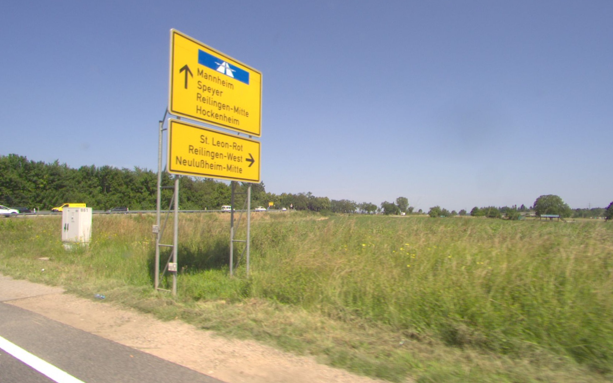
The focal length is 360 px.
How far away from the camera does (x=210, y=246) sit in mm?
9038

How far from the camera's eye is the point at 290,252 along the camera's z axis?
9169mm

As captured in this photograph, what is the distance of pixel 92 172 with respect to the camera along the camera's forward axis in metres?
79.0

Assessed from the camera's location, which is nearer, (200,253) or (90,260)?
(200,253)

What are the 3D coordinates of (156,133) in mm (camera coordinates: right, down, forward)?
(-2565, -956, 6248)

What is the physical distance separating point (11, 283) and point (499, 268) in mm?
8908

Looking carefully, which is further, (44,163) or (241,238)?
(44,163)

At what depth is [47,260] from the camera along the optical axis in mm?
10273

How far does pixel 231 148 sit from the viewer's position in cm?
724

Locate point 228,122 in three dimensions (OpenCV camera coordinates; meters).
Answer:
(-1.52, -1.30, 7.19)

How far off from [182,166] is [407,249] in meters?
4.76

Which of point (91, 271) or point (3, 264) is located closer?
point (91, 271)

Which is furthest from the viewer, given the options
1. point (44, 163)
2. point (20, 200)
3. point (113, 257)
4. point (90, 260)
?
point (44, 163)

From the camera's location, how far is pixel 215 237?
9369 millimetres

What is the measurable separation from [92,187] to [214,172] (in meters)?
84.0

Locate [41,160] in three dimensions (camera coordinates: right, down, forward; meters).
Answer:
(-51.03, -5.69, 70.34)

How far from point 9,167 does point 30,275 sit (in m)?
73.9

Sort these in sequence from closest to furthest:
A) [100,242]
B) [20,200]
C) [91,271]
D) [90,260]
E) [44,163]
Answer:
[91,271]
[90,260]
[100,242]
[20,200]
[44,163]

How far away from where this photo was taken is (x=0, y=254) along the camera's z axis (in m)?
11.2

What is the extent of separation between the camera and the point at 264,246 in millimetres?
9331

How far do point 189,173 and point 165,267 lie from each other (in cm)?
257

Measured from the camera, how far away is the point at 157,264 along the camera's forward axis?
6.47 m

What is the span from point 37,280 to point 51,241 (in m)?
5.86
